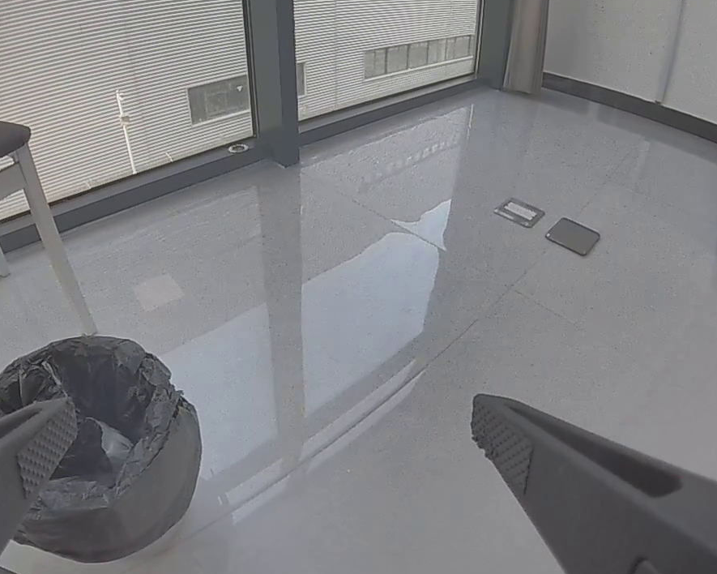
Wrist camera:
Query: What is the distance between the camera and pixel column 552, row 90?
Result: about 221.9 cm
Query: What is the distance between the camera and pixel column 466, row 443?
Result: about 67.1 cm
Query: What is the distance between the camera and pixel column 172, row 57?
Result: about 100.9 cm
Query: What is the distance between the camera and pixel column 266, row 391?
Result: about 71.5 cm
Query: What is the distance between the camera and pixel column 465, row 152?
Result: about 149.1 cm
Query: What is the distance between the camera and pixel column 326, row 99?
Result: about 150.7 cm
